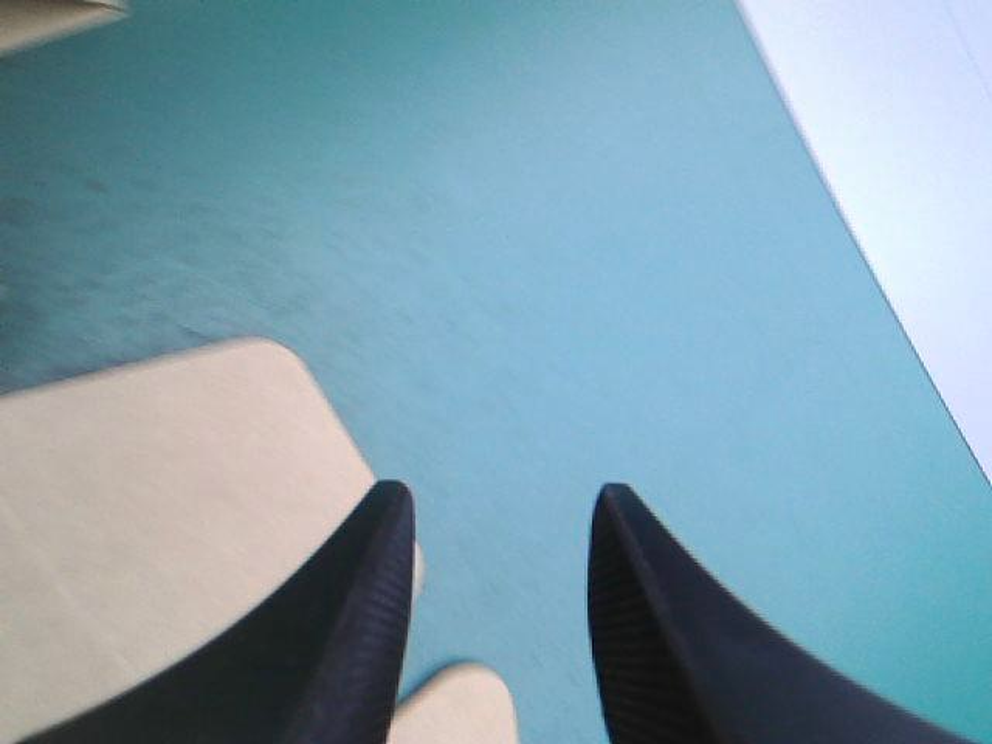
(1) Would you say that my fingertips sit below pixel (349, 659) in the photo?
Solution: no
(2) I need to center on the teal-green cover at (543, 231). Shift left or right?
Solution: right
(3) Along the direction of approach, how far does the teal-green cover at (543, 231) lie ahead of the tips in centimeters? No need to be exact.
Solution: approximately 23 centimeters
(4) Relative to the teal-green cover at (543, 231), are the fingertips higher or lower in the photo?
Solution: lower
